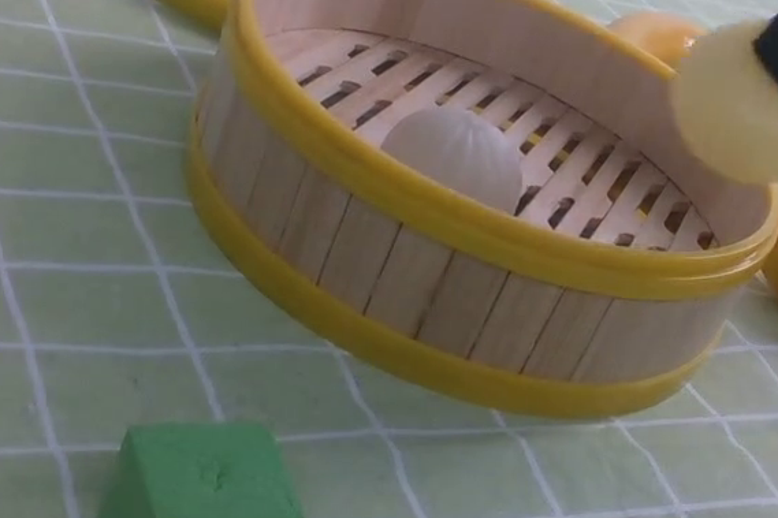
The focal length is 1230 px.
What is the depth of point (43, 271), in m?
0.371
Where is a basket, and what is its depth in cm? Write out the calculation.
Pixel: (540, 309)
Opposite edges: (213, 64), (727, 309)
Size in the image = √((727 − 213)² + (309 − 64)²) = 569 px
Physical size ≈ 19.3 cm
Distance = focal length × physical size ÷ size in the image = 1230 × 19.3 ÷ 569 = 41.7 cm
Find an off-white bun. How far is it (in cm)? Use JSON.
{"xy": [747, 127], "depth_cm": 44.9}
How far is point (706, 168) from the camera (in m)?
0.519
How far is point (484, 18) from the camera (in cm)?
55.2
